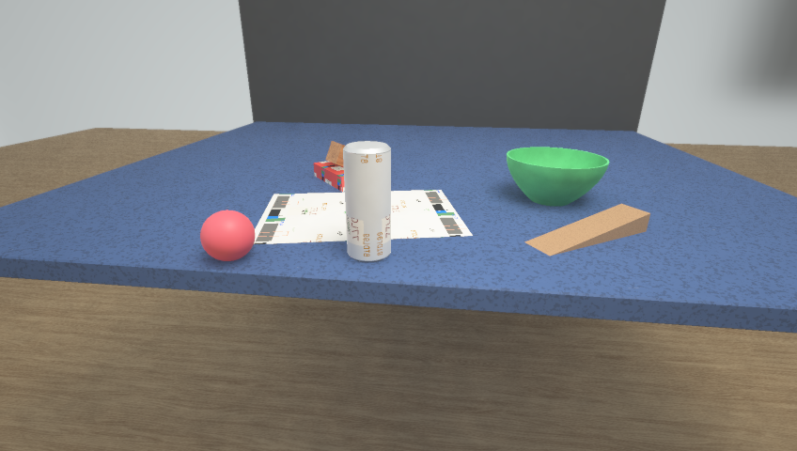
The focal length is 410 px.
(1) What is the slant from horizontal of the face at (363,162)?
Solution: 90 degrees.
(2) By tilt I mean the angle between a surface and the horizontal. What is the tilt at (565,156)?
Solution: 76 degrees.
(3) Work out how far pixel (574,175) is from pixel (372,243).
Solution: 33.2 centimeters.
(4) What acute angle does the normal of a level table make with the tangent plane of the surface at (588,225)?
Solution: 81 degrees.
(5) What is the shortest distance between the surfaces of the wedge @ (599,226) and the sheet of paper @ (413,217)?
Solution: 6.7 centimeters.
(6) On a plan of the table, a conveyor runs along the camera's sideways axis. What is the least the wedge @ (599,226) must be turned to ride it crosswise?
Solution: 64 degrees.
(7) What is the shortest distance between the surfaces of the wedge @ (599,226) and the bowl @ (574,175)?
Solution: 5.0 centimeters.
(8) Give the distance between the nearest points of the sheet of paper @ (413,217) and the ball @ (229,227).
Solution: 1.9 centimeters.
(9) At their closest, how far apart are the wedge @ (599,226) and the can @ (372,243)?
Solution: 17.8 centimeters.
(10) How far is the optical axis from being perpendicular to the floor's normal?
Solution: 22 degrees.
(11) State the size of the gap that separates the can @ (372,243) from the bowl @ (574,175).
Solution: 25.6 centimeters.
